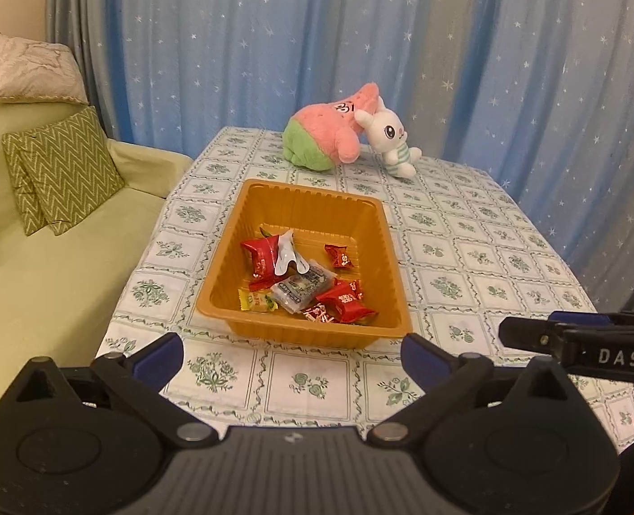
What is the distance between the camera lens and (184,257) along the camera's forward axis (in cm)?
43.5

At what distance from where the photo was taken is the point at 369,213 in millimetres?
510

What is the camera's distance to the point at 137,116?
3.781 feet

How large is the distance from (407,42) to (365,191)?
546mm

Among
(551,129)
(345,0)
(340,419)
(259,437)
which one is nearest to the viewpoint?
(259,437)

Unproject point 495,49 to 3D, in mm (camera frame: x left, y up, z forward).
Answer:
(-538, 603, 741)

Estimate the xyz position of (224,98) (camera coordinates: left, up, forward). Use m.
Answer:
(0.309, 0.542, 1.021)

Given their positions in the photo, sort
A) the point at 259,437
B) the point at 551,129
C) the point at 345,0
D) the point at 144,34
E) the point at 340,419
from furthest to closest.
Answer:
the point at 144,34, the point at 551,129, the point at 345,0, the point at 340,419, the point at 259,437

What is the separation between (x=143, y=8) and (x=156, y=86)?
33.8 centimetres

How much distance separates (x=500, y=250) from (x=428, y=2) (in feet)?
2.298

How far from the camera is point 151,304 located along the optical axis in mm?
365

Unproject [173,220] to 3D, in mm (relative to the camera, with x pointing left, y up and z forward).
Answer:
(222, 57, 485)

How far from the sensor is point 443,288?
0.479m

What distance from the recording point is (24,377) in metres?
0.061

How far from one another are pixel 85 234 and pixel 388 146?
95.4 cm

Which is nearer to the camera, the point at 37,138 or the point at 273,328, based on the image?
the point at 273,328

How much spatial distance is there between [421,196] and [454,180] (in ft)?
0.629

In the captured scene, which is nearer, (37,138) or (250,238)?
(250,238)

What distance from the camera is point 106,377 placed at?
7.4cm

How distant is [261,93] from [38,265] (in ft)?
2.959

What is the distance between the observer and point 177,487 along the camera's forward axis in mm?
43

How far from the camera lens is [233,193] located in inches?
22.87

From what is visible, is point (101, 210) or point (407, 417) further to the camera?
point (101, 210)
